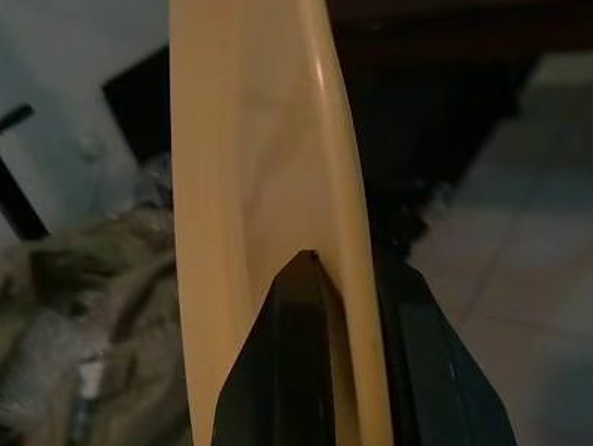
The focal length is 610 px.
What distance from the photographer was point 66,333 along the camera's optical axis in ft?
2.797

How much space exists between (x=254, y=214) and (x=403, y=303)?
92mm

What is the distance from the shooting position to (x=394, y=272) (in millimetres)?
89

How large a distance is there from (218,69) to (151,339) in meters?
0.614

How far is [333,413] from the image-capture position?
2.85 inches

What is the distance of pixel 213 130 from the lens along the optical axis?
0.189 m

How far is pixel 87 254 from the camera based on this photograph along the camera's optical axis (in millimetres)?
915

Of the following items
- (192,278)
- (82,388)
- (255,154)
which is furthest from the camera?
(82,388)

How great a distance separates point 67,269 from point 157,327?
24.0 cm

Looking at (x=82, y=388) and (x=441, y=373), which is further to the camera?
(x=82, y=388)

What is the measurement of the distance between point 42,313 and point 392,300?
0.898m

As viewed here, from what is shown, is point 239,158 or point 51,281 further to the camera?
point 51,281

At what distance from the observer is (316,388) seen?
7.3 cm

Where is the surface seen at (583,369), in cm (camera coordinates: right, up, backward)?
(45.9, -23.3, -101.1)

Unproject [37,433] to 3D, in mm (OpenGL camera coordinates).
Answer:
(-294, -239, -694)

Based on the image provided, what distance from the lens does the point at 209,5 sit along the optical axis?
0.166 m

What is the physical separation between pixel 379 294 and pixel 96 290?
891 mm

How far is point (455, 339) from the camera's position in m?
0.081

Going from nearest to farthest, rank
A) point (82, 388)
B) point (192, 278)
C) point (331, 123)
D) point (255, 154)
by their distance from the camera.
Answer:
1. point (331, 123)
2. point (255, 154)
3. point (192, 278)
4. point (82, 388)

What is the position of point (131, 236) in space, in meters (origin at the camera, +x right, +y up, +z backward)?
(-0.264, -0.021, -0.972)

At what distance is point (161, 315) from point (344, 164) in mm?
730

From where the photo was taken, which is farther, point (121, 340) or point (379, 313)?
point (121, 340)

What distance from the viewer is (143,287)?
0.844 m
